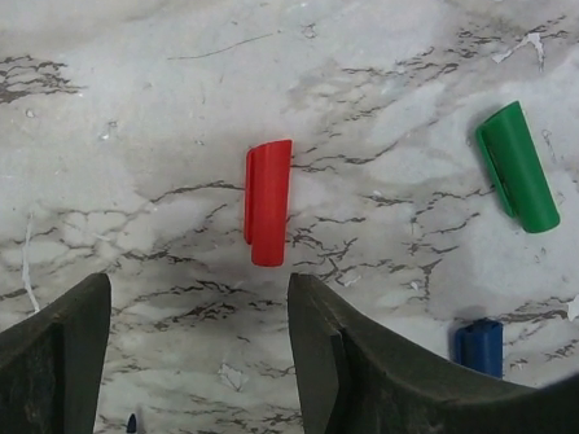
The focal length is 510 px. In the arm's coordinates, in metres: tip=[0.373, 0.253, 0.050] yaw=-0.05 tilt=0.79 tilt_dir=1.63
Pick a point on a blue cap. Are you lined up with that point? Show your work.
Blue cap: at (479, 346)
Going straight down, the gripper lands at: (211, 264)
Error right in the picture ≈ 0.089 m
Error up in the picture ≈ -0.026 m
Picture right, in the arm's axes = (cos(yaw), sin(yaw)) = (cos(-0.05), sin(-0.05)) = (0.999, -0.050)
Picture up, in the arm's axes = (-sin(yaw), cos(yaw)) = (0.050, 0.999)
Move = error right × picture right + error up × picture up = 0.089 × (0.999, -0.050) + (-0.026) × (0.050, 0.999) = (0.088, -0.030) m
Target = tip + move = (0.373, 0.253) + (0.088, -0.030) = (0.461, 0.223) m
Distance to move = √(0.088² + (-0.030)²) = 0.093 m
Lined up (within 0.02 m)? 0.093 ≥ 0.02, so no
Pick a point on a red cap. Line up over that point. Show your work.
Red cap: at (267, 202)
Going straight down, the gripper lands at: (211, 264)
Error right in the picture ≈ 0.019 m
Error up in the picture ≈ 0.022 m
Picture right, in the arm's axes = (cos(yaw), sin(yaw)) = (cos(-0.05), sin(-0.05)) = (0.999, -0.050)
Picture up, in the arm's axes = (-sin(yaw), cos(yaw)) = (0.050, 0.999)
Move = error right × picture right + error up × picture up = 0.019 × (0.999, -0.050) + 0.022 × (0.050, 0.999) = (0.020, 0.021) m
Target = tip + move = (0.373, 0.253) + (0.020, 0.021) = (0.393, 0.274) m
Distance to move = √(0.020² + 0.021²) = 0.029 m
Lined up before the move (within 0.02 m)? 0.029 ≥ 0.02, so no
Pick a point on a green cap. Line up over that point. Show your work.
Green cap: at (517, 166)
Going straight down, the gripper lands at: (211, 264)
Error right in the picture ≈ 0.097 m
Error up in the picture ≈ 0.034 m
Picture right, in the arm's axes = (cos(yaw), sin(yaw)) = (cos(-0.05), sin(-0.05)) = (0.999, -0.050)
Picture up, in the arm's axes = (-sin(yaw), cos(yaw)) = (0.050, 0.999)
Move = error right × picture right + error up × picture up = 0.097 × (0.999, -0.050) + 0.034 × (0.050, 0.999) = (0.099, 0.029) m
Target = tip + move = (0.373, 0.253) + (0.099, 0.029) = (0.472, 0.282) m
Distance to move = √(0.099² + 0.029²) = 0.103 m
Lined up before the move (within 0.02 m)? 0.103 ≥ 0.02, so no
